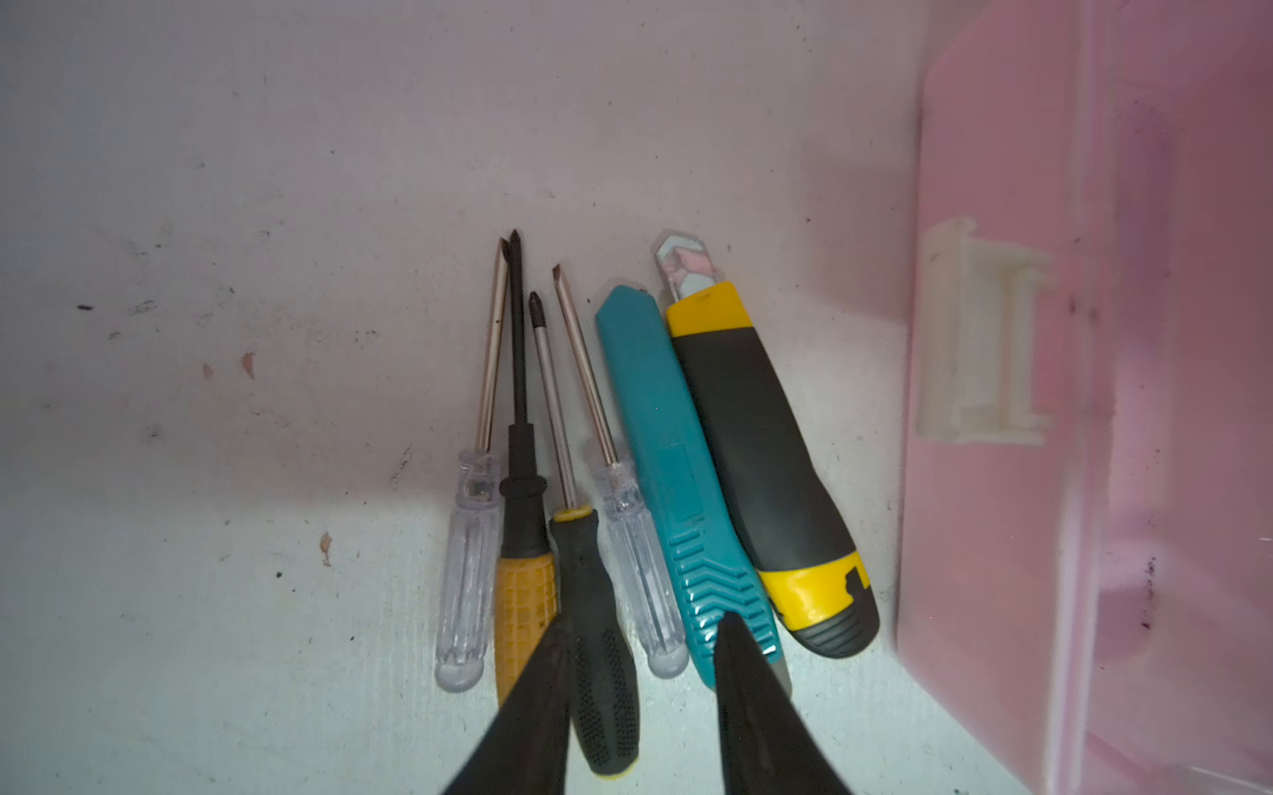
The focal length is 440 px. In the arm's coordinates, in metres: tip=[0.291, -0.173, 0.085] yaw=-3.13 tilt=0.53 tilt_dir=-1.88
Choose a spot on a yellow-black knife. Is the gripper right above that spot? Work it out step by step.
Yellow-black knife: pixel (764, 455)
Spot straight below the gripper: (602, 550)
Gap right in the image ≈ 0.059 m
Gap up in the image ≈ 0.030 m
Image right, in the arm's axes = (cos(yaw), sin(yaw)) = (cos(-3.13), sin(-3.13)) = (-1.000, -0.012)
Image up, in the arm's axes = (-sin(yaw), cos(yaw)) = (0.012, -1.000)
Move = gap right × image right + gap up × image up = 0.059 × (-1.000, -0.012) + 0.030 × (0.012, -1.000) = (-0.059, -0.031) m
Goal = tip + move = (0.291, -0.173) + (-0.059, -0.031) = (0.232, -0.204) m
Distance to move = √((-0.059)² + (-0.031)²) = 0.067 m
Lined up (within 0.02 m)? 0.067 ≥ 0.02, so no
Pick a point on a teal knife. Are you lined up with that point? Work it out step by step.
Teal knife: pixel (661, 448)
Spot straight below the gripper: (602, 550)
Gap right in the image ≈ 0.021 m
Gap up in the image ≈ 0.034 m
Image right, in the arm's axes = (cos(yaw), sin(yaw)) = (cos(-3.13), sin(-3.13)) = (-1.000, -0.012)
Image up, in the arm's axes = (-sin(yaw), cos(yaw)) = (0.012, -1.000)
Move = gap right × image right + gap up × image up = 0.021 × (-1.000, -0.012) + 0.034 × (0.012, -1.000) = (-0.021, -0.034) m
Goal = tip + move = (0.291, -0.173) + (-0.021, -0.034) = (0.270, -0.207) m
Distance to move = √((-0.021)² + (-0.034)²) = 0.040 m
Lined up (within 0.02 m)? 0.040 ≥ 0.02, so no
